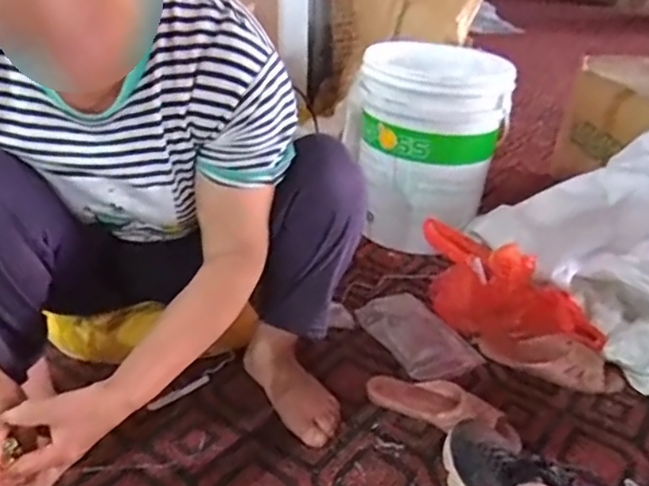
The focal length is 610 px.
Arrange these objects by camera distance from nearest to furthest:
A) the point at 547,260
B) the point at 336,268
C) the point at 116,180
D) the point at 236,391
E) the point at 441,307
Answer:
the point at 116,180
the point at 336,268
the point at 236,391
the point at 441,307
the point at 547,260

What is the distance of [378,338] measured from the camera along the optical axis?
97.7 cm

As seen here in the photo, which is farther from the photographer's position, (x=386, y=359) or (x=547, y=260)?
(x=547, y=260)

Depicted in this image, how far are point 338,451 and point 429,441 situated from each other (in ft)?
0.40

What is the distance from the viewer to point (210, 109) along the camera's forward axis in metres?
0.61

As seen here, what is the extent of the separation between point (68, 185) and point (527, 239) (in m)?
0.81

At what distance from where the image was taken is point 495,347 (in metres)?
0.97

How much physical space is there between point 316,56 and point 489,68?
29.98 inches

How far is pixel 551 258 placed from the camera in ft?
3.74

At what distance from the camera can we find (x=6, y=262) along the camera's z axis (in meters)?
0.61

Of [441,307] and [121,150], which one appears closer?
[121,150]

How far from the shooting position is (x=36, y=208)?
0.64 m

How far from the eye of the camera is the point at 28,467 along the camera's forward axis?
0.58m

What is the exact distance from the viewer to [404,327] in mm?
968

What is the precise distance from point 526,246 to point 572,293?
0.14m

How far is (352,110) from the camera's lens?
4.430ft

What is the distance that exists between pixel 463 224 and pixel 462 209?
37mm

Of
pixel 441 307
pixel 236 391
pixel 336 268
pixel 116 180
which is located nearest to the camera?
pixel 116 180

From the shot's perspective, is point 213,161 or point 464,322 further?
point 464,322

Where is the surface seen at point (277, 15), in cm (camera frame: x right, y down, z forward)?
(-11.5, -55.4, 149.7)

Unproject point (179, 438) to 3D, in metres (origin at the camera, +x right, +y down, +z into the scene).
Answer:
(-0.191, 0.257, 0.808)

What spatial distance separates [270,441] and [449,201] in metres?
0.61

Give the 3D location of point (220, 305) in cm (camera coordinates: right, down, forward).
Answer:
(-11.9, 7.1, 70.4)
